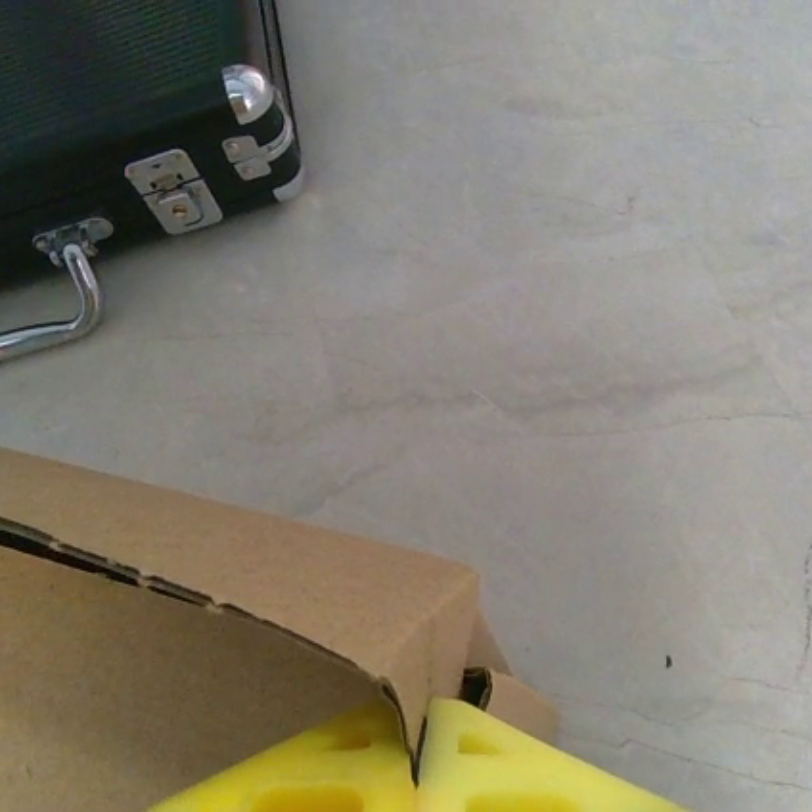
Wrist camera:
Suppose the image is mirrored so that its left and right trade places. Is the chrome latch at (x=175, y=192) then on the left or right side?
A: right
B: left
A
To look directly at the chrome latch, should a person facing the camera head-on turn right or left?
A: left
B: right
B
